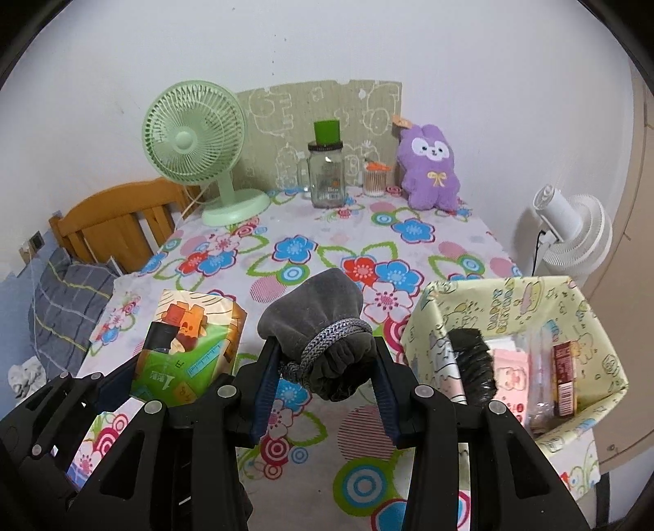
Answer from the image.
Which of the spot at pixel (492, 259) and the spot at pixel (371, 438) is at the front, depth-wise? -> the spot at pixel (371, 438)
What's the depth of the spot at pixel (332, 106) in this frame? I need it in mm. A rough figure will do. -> 495 mm
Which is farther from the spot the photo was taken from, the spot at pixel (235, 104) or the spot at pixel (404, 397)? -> the spot at pixel (235, 104)
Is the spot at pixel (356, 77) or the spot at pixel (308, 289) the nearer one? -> the spot at pixel (308, 289)
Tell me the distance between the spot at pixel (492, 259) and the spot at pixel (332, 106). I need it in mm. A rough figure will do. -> 481 mm
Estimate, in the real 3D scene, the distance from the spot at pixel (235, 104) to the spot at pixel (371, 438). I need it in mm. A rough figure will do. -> 504 mm
